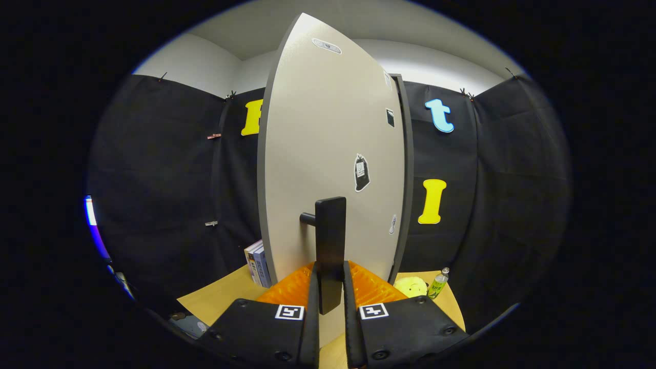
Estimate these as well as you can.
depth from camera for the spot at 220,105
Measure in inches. Maybe 35.5in.
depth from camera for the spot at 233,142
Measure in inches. Maybe 36.1in.
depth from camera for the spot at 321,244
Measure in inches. Maybe 4.3in.
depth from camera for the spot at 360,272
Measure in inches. Maybe 4.5in.
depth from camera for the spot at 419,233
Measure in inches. Maybe 34.2in.
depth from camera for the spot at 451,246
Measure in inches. Maybe 32.2in.
